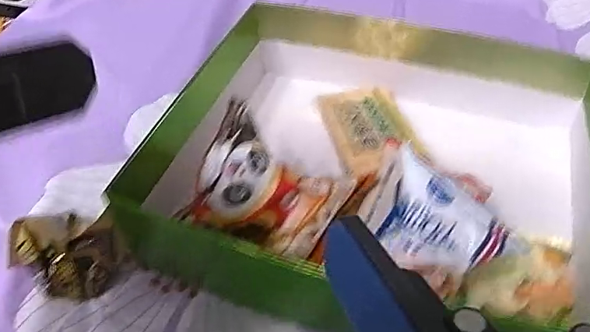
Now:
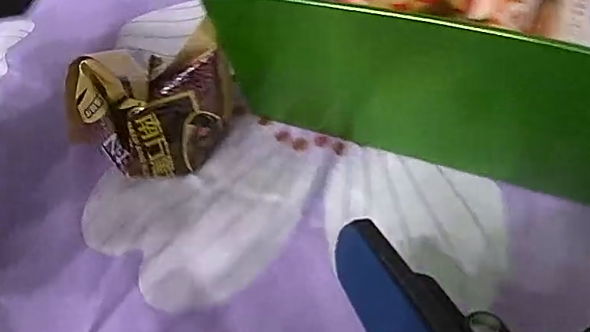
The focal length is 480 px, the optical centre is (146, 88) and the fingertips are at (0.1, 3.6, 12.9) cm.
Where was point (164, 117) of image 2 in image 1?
[76, 263]
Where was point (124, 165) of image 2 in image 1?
[47, 291]
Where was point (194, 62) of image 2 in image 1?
[98, 234]
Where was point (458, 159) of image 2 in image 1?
[271, 311]
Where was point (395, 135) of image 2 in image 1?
[229, 291]
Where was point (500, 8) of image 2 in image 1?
[299, 229]
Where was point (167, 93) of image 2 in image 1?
[79, 249]
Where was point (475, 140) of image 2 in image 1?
[279, 304]
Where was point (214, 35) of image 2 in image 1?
[111, 219]
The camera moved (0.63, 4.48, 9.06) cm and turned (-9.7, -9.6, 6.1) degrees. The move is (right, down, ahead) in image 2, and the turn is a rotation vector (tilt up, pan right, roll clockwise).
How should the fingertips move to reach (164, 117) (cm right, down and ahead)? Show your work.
Match in image 1: (76, 263)
Lens distortion: too large to triangulate
Estimated depth ≈ 17.7 cm
Right of the camera = (x − centre x) × depth / focal length = (164 − 146) × 17.7 / 480 = 0.7 cm
Down from the camera = (y − centre y) × depth / focal length = (117 − 88) × 17.7 / 480 = 1.1 cm
From the fingertips = (right, down, depth) − fingertips = (0.7, 1.1, 17.7) − (0.1, 3.6, 12.9) = (0.6, -2.5, 4.8) cm
Between the fingers? no
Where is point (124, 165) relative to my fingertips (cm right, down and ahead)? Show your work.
Match in image 1: (47, 291)
Lens distortion: too large to triangulate
Estimated depth ≈ 18.0 cm
Right of the camera = (x − centre x) × depth / focal length = (124 − 146) × 18.0 / 480 = -0.8 cm
Down from the camera = (y − centre y) × depth / focal length = (165 − 88) × 18.0 / 480 = 2.9 cm
From the fingertips = (right, down, depth) − fingertips = (-0.8, 2.9, 18.0) − (0.1, 3.6, 12.9) = (-0.9, -0.7, 5.1) cm
Between the fingers? no
